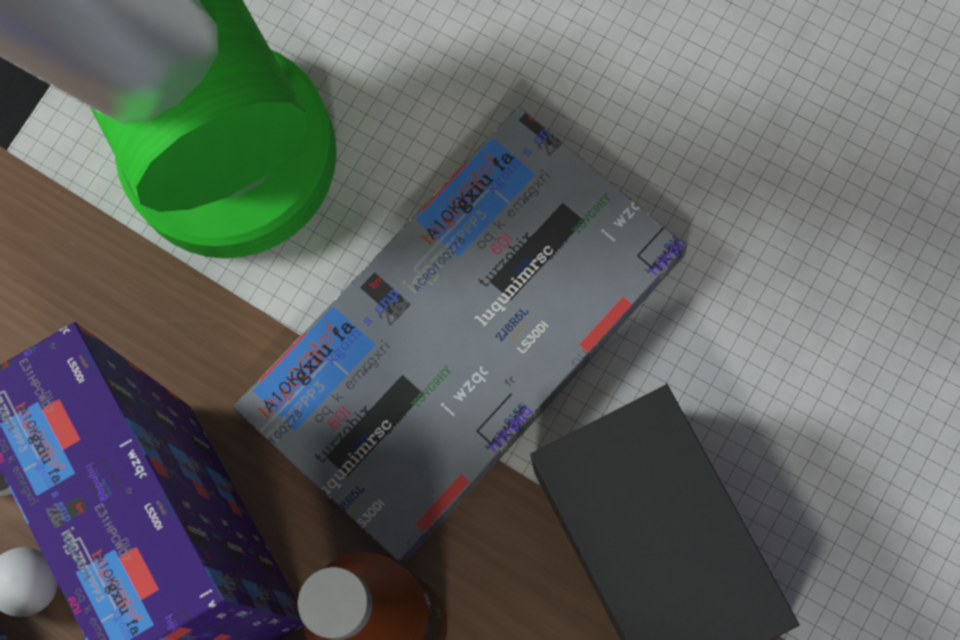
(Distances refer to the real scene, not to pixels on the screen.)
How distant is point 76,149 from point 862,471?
0.524 m

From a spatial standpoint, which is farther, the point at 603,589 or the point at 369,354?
the point at 369,354

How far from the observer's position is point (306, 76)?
93.4cm

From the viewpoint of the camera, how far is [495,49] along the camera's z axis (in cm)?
96.4

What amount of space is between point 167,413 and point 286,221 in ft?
0.503

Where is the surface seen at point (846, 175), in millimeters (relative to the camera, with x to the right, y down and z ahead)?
(224, -88, 929)

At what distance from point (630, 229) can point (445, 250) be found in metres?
0.111

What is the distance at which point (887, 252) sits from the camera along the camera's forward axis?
916 mm

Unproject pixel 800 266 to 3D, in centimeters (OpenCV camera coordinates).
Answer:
(19.3, -3.2, 91.7)

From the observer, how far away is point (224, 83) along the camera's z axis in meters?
0.779

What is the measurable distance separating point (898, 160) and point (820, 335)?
4.77 inches

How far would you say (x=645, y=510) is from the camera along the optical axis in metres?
0.813

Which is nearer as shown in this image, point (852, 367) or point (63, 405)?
point (63, 405)

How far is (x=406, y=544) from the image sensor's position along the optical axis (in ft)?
2.850

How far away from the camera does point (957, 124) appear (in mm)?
932

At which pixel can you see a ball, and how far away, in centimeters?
[25, 582], 86.4 centimeters

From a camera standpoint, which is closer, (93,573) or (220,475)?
(93,573)

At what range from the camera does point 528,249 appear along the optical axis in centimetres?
90.6
